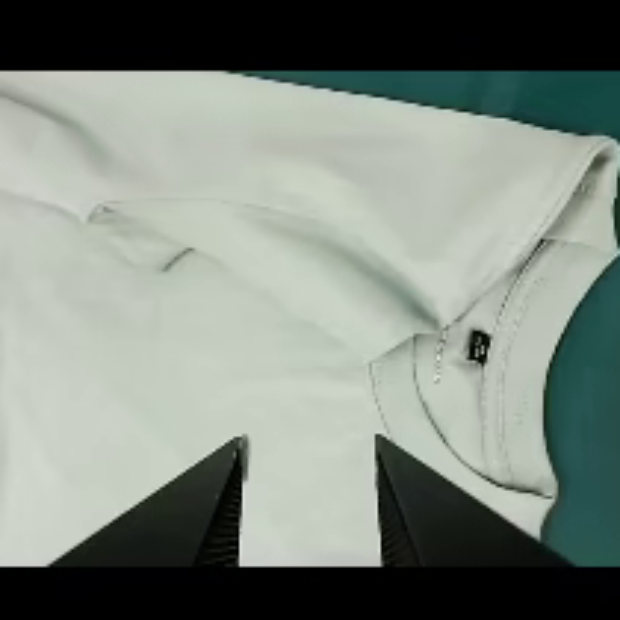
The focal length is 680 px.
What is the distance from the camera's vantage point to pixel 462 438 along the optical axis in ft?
1.162

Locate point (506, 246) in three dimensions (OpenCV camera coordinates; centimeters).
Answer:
(9.5, -3.0, 33.6)

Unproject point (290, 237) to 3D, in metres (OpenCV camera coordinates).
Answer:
(-0.010, -0.038, 0.355)

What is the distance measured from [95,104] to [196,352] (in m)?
0.143

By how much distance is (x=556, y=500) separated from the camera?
34.8 cm

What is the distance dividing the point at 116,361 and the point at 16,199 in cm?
10.7

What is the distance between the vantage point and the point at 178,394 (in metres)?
0.375

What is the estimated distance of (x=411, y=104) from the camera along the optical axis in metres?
0.347

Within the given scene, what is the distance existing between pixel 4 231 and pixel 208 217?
0.405ft

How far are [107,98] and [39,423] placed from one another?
0.188 metres

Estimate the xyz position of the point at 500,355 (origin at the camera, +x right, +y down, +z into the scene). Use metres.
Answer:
(0.097, 0.024, 0.351)

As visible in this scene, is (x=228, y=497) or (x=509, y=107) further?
(x=509, y=107)

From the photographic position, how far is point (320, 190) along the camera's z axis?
1.141 ft

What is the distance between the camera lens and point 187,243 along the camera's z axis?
1.205 feet

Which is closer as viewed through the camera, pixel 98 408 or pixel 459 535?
pixel 459 535

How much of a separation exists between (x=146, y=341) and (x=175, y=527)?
0.273 metres

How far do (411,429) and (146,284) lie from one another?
166 millimetres

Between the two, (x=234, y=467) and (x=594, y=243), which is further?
(x=594, y=243)

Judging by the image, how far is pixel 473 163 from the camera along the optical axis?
0.342 meters

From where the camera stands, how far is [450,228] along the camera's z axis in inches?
13.41

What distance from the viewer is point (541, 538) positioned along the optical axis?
34.9 centimetres
